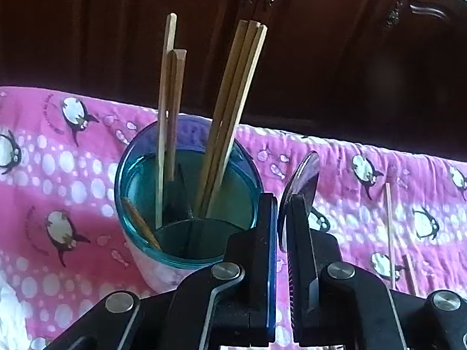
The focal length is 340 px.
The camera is 333 mm above the table.
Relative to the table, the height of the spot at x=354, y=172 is 36 mm.
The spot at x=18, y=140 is 31 mm above the table.
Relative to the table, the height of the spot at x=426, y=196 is 23 mm.
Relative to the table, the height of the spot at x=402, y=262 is 0 mm.
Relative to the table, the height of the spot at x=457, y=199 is 25 mm.
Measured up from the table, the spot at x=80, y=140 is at 30 mm.
